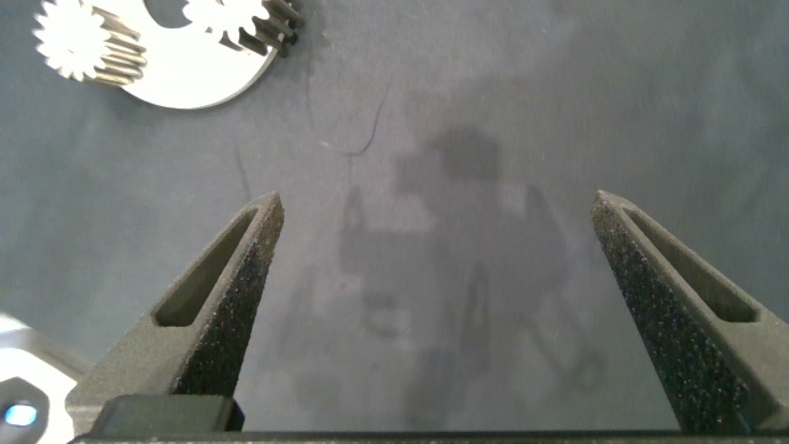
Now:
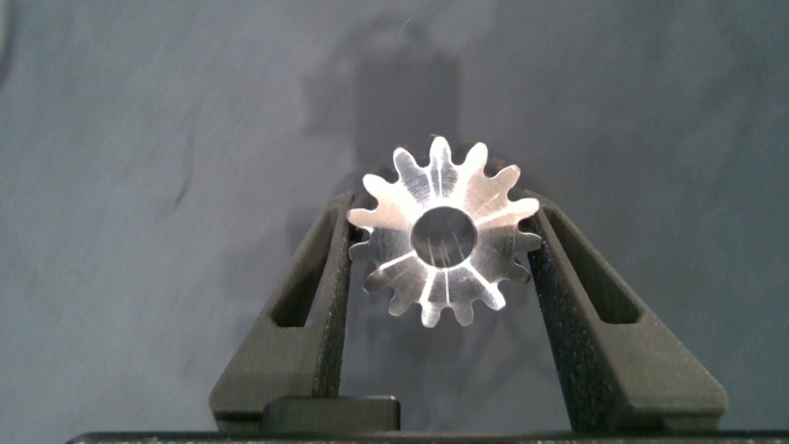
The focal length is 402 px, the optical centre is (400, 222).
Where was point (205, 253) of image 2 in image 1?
[374, 193]
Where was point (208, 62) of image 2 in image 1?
[403, 54]
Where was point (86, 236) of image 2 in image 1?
[293, 174]
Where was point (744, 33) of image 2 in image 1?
out of view
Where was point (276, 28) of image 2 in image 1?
[453, 32]
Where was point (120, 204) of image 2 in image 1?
[322, 152]
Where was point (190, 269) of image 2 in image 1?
[361, 206]
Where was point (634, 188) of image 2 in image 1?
[724, 161]
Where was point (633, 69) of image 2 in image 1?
[723, 65]
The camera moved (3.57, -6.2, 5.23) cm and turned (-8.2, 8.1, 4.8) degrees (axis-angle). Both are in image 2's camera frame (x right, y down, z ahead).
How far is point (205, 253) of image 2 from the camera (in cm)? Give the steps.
In image 1: (374, 193)
Lens distortion: small
Corrected for the turn = (374, 193) rotated by (8.2, -8.1, -4.8) degrees = (310, 138)
Parallax in y = 138 − 253 = -115 px
Pixels from centre = 138 − 222 = -84 px
Depth = (focal length × move down − pixels from centre × move ahead) / parallax = (402 × (-6.2) − (-84) × 5.23) / (-115) = (-2492.4 − (-439.32)) / (-115) = -2053.08 / (-115) = 17.9 cm
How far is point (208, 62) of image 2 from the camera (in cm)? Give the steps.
In image 1: (403, 54)
Lens distortion: small
Corrected for the turn = (403, 54) rotated by (8.2, -8.1, -4.8) degrees = (326, -18)
Parallax in x = 326 − 208 = 118 px
Pixels from centre = 326 − 400 = -74 px
Depth = (focal length × move right − pixels from centre × move ahead) / parallax = (402 × 3.57 − (-74) × 5.23) / 118 = (1435.14 − (-387.02)) / 118 = 1822.16 / 118 = 15.4 cm
